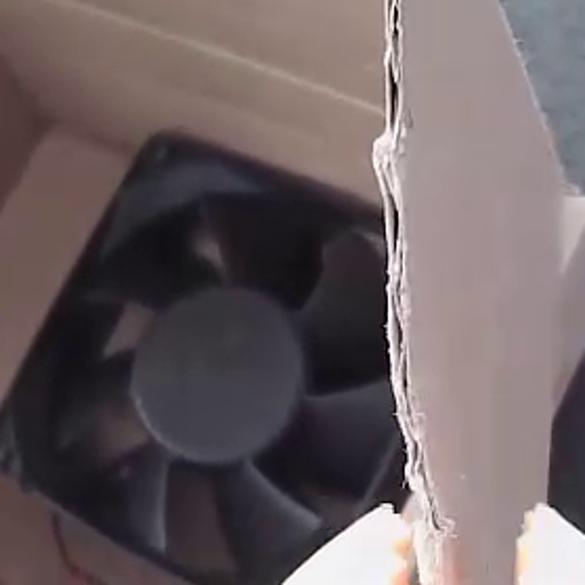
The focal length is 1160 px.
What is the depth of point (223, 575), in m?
0.251
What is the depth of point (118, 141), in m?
0.304
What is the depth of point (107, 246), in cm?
26.9
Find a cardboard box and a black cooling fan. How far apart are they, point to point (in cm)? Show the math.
Cardboard box: pixel (5, 3), depth ≈ 23.7 cm
Black cooling fan: pixel (202, 407), depth ≈ 25.2 cm
Offset across the image ≈ 10.4 cm
Depth offset = 25.2 − 23.7 = 1.5 cm
Total distance = √(offset across the image² + depth offset²) = √(10.4² + 1.5²) = 10.5 cm
